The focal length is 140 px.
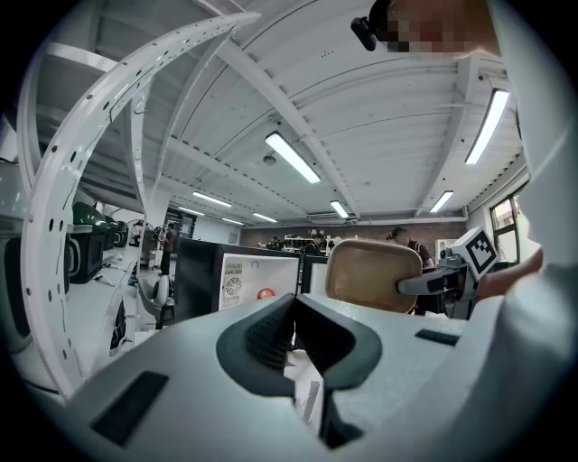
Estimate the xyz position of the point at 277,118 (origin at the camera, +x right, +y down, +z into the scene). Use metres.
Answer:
(-0.170, -1.446, 1.497)

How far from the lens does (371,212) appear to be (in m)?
4.19

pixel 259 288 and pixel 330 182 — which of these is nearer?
pixel 259 288

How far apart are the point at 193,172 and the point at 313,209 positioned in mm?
3899

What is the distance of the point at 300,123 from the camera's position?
55.21 inches

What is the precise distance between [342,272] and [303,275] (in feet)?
1.19

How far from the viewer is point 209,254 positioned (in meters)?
0.30

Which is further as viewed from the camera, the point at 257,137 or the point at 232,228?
the point at 232,228

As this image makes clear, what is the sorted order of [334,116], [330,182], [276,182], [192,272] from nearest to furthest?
[192,272]
[334,116]
[330,182]
[276,182]

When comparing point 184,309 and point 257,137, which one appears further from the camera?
point 257,137

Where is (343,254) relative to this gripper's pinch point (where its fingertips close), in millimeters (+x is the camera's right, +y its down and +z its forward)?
(87, -8, 125)

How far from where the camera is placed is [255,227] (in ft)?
16.58

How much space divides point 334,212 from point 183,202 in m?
5.32

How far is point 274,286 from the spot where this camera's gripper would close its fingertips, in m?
0.58

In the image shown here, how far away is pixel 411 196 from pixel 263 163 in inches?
144.16

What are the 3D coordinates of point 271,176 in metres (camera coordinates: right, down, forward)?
(-0.439, -1.198, 2.976)

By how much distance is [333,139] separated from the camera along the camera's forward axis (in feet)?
5.69

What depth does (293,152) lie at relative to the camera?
167.0 centimetres

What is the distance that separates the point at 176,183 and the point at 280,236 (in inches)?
151.77

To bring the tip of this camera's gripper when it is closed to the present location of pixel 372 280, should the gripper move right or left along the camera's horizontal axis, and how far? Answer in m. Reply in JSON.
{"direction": "right", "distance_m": 0.139}

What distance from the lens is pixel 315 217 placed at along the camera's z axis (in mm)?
4806

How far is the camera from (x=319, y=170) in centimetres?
253.0

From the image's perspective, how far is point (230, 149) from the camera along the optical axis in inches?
83.83

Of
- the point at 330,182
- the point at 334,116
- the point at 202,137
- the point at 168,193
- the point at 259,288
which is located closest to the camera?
the point at 259,288

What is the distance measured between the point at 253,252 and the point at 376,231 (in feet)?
16.26

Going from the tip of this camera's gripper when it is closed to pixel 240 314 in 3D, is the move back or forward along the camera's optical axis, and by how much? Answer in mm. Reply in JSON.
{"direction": "back", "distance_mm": 45}

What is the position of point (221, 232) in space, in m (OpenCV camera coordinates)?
(-2.533, 0.129, 4.703)
